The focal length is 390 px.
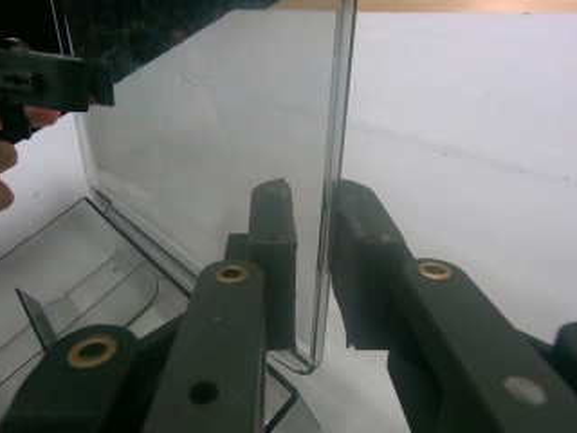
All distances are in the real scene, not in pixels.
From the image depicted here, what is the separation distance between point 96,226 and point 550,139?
262 millimetres

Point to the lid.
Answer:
(215, 116)

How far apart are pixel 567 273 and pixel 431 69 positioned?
0.196 metres

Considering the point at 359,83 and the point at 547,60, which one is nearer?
the point at 547,60

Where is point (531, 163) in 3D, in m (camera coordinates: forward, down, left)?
(0.207, -0.028, -0.127)

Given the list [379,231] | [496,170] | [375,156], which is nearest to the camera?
[379,231]

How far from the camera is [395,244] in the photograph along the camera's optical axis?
0.262 feet

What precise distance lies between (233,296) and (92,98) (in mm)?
177

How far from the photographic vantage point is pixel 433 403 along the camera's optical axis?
62 mm

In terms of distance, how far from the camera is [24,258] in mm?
209

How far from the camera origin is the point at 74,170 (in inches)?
13.84

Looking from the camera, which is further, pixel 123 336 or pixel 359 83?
pixel 359 83

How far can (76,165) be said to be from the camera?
1.175 feet

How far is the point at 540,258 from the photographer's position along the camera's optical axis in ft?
0.552

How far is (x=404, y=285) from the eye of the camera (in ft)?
0.233

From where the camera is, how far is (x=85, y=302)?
0.738ft

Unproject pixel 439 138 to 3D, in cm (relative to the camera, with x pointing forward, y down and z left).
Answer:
(24.3, -4.8, -9.3)

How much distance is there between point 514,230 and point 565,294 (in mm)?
37
